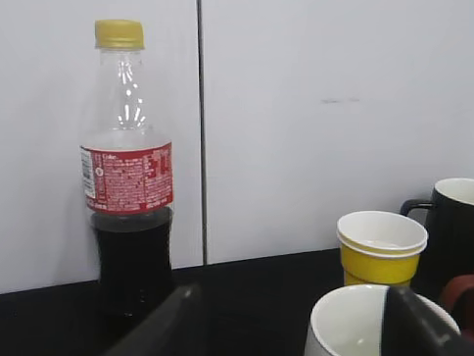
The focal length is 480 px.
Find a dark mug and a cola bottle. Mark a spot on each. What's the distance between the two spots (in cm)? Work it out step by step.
Dark mug: at (469, 208), depth ≈ 44.2 cm
Cola bottle: at (125, 153), depth ≈ 32.4 cm
Difference in the image plane ≈ 27.9 cm
Depth difference = 44.2 - 32.4 = 11.8 cm
Straight-line distance = √(difference in the image plane² + depth difference²) = √(27.9² + 11.8²) = 30.3 cm
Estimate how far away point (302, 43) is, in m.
0.45
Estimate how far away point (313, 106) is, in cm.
47.6
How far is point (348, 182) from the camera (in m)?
0.52
